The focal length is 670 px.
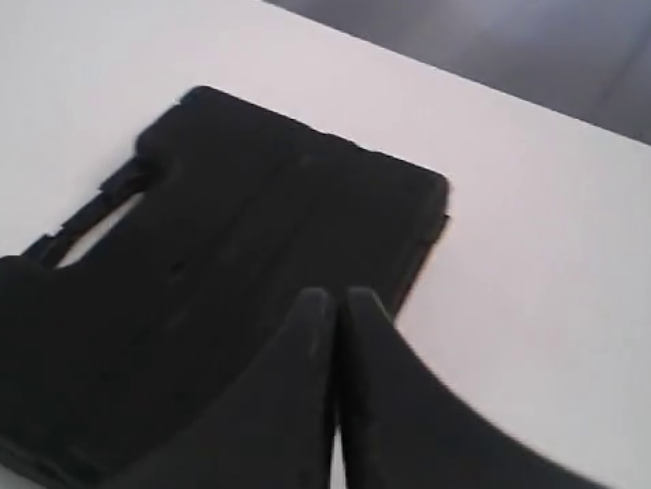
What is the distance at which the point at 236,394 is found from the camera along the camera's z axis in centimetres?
8.4

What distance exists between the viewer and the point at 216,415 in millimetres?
78

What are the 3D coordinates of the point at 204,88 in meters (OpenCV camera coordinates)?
(-0.091, -0.117, 0.495)

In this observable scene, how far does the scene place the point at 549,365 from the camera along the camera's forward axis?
44.2 cm

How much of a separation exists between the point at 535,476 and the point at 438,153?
515mm

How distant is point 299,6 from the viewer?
873mm

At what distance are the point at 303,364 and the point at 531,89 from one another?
30.21 inches

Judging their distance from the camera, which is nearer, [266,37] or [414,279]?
[414,279]

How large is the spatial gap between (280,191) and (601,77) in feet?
1.56

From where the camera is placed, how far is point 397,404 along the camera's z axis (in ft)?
0.26

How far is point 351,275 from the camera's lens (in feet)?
1.32

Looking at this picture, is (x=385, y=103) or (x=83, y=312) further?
(x=385, y=103)

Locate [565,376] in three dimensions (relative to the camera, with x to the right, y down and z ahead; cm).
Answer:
(15.3, 8.3, 43.8)

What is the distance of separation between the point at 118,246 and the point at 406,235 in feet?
0.57

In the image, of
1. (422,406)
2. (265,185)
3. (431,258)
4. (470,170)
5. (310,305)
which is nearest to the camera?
(422,406)

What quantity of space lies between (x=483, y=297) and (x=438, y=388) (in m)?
0.40

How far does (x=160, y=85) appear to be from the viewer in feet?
1.92

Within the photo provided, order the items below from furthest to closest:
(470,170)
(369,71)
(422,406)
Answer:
(369,71), (470,170), (422,406)

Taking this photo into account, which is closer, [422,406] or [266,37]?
[422,406]

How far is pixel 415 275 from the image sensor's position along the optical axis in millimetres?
436

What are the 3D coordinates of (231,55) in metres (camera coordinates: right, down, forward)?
(-0.089, -0.178, 0.624)

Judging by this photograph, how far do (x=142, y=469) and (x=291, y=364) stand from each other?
0.03m

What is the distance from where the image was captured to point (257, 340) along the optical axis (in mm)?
367
